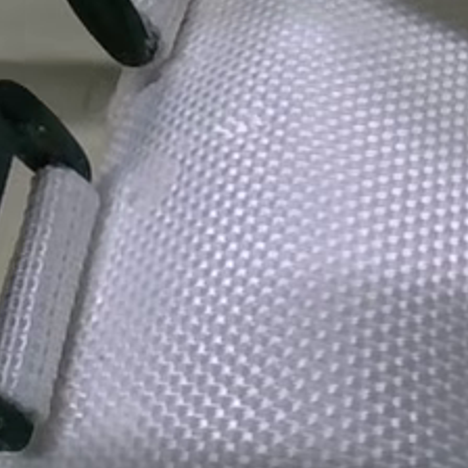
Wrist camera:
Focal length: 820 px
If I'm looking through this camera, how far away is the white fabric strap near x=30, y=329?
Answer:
The depth is 7.0 centimeters.
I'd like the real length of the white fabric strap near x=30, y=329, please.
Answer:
Around 2.2 centimeters long.
